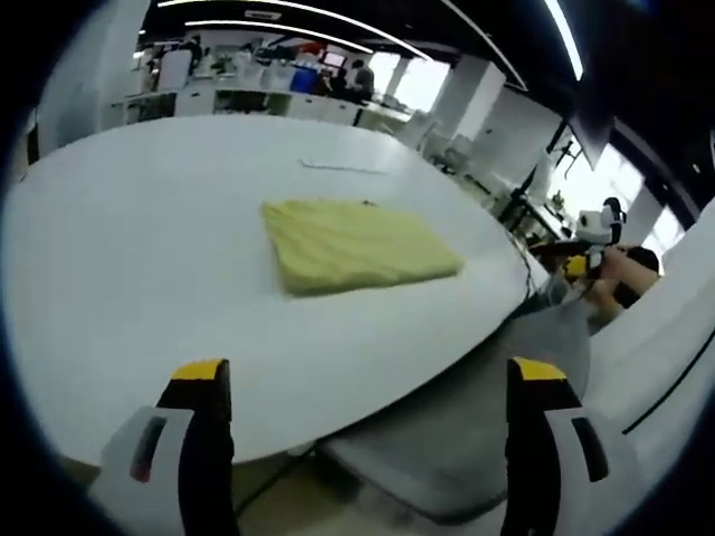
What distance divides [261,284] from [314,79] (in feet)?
8.486

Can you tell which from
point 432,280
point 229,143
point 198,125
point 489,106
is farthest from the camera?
point 489,106

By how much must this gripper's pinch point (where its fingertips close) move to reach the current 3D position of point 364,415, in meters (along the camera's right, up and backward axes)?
(0.000, -0.114, -0.092)

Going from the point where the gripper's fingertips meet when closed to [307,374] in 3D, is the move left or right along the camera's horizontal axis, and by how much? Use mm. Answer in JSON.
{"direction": "left", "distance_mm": 62}

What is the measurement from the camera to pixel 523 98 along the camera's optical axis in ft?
10.974

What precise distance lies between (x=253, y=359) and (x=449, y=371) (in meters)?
0.258

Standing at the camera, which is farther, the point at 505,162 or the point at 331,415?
the point at 505,162

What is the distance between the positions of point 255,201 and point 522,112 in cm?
561.3

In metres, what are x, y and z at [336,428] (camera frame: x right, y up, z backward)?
(-0.031, -0.169, -0.197)

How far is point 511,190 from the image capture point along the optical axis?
200.2 centimetres

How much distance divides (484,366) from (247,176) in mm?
599

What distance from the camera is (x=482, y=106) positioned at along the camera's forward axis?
3427 millimetres

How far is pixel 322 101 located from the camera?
2.044 metres

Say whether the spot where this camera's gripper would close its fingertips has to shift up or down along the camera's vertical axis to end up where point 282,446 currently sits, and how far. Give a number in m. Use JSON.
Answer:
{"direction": "down", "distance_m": 0.124}

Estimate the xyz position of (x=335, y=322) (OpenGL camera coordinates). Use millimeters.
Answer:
(-40, -76, -294)

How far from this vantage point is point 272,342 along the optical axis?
0.242 meters

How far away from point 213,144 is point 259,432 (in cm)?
72.5

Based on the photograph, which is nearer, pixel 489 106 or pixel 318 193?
pixel 318 193

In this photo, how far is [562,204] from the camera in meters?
2.536

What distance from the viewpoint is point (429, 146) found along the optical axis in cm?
333.8

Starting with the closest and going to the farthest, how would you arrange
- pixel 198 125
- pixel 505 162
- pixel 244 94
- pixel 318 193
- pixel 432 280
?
pixel 432 280 → pixel 318 193 → pixel 198 125 → pixel 244 94 → pixel 505 162

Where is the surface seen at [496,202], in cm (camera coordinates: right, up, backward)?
(145.7, 67.7, -232.7)

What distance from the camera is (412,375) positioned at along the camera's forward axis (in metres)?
0.273

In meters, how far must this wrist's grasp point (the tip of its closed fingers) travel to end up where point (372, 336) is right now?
0.179

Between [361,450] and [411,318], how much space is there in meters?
0.203

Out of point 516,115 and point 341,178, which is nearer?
point 341,178

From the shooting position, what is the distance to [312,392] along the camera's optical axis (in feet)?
0.715
